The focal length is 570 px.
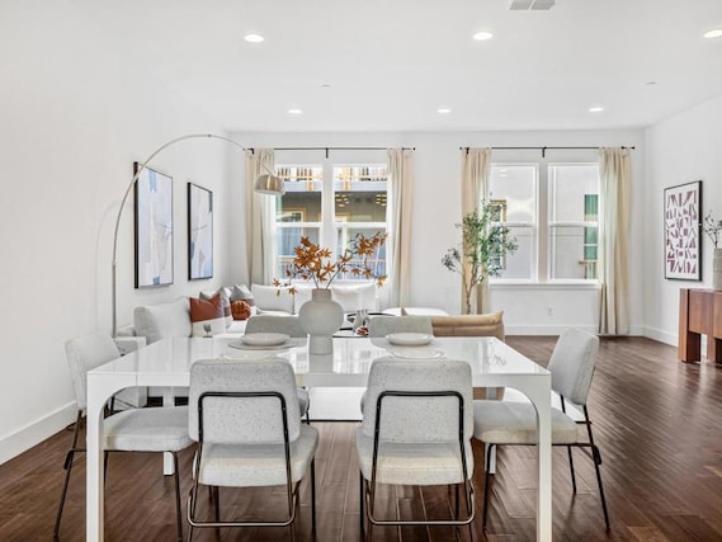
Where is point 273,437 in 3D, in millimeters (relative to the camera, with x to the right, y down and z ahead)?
(-307, 582, 2003)

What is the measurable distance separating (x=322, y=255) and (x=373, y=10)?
2278 mm

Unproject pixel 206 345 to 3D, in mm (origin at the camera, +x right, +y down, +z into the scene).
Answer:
(-744, 360, 2743)

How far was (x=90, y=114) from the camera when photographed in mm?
4164

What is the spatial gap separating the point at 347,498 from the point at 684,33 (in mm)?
4284

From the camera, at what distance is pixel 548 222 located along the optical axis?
816cm

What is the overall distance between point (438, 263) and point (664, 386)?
3.52 meters

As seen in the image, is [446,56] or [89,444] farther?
[446,56]

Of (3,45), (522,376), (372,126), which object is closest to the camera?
(522,376)

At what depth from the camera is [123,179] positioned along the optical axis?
4692 millimetres

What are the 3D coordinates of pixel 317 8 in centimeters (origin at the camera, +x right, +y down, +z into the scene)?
(-30, -183, 400)

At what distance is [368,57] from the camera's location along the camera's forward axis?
4.98 metres

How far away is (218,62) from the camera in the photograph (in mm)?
5105

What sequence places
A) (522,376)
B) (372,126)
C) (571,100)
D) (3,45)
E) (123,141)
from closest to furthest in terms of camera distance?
(522,376)
(3,45)
(123,141)
(571,100)
(372,126)

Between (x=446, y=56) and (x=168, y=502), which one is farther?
(x=446, y=56)

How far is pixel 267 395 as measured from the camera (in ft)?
6.39

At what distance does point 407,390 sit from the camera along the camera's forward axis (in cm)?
195

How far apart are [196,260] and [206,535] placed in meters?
4.46

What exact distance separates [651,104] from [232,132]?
5.33 meters

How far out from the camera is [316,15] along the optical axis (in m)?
4.13

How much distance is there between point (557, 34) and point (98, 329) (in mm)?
4181

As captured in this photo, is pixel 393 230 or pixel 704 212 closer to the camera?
pixel 704 212

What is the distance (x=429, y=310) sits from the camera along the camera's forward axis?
24.0 ft
